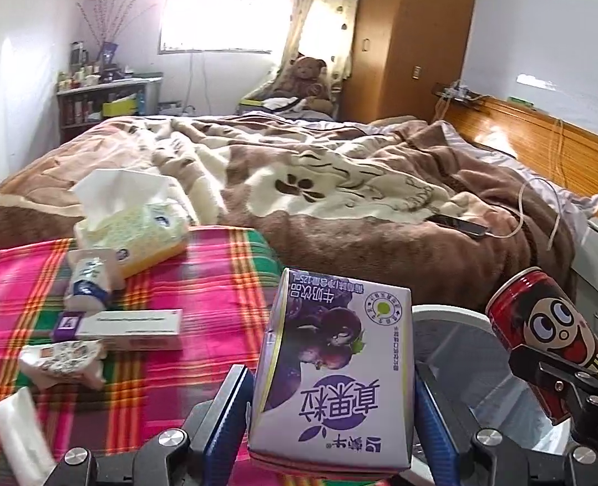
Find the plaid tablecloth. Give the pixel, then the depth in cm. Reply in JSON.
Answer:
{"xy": [203, 315], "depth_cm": 33.2}

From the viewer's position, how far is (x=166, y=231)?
0.392 meters

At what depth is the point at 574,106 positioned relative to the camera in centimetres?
108.4

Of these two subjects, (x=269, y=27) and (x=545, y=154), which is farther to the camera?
(x=269, y=27)

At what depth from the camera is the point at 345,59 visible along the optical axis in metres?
2.367

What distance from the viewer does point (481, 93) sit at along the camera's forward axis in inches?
67.89

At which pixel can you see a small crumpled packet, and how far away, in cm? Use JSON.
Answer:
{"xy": [64, 362], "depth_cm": 22.2}

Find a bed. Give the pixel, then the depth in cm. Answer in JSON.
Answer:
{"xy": [336, 182], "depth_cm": 87.7}

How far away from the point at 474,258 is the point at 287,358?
0.698 meters

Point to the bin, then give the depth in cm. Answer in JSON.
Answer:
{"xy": [452, 332], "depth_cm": 37.9}

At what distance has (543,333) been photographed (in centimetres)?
14.1

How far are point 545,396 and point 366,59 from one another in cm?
241.2

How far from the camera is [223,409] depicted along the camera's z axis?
0.283 feet

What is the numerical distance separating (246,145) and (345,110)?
1.784 meters

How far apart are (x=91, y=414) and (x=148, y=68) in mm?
2721

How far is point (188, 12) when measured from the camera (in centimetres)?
209.4

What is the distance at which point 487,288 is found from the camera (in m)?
0.703

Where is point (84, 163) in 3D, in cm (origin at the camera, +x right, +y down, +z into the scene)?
(-61.7, -24.2, 82.1)

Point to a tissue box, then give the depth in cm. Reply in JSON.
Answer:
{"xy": [136, 221], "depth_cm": 38.1}

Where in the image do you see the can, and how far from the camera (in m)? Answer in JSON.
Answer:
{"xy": [541, 332], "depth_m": 0.142}

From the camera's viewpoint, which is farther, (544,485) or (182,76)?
(182,76)

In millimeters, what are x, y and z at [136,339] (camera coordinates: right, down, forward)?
(-147, 81, 271)

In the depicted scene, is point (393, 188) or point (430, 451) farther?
point (393, 188)
